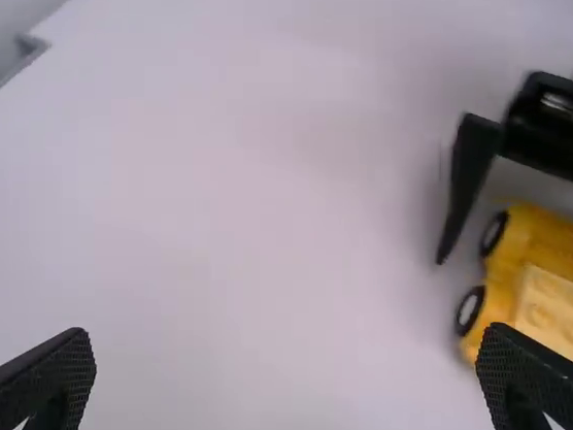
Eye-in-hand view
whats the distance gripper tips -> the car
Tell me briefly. That's about 0.141 metres.
